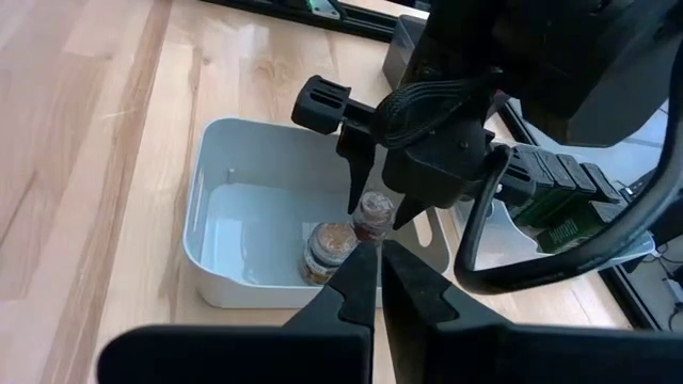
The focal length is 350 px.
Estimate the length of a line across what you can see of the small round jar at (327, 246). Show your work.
True span: about 6.1 cm
Edge pixels: (302, 277), (346, 224)
Apparent span = sqrt((346 - 302)^2 + (277 - 224)^2) = 69 px
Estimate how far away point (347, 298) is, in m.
0.067
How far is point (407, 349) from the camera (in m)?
0.072
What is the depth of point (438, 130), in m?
0.193
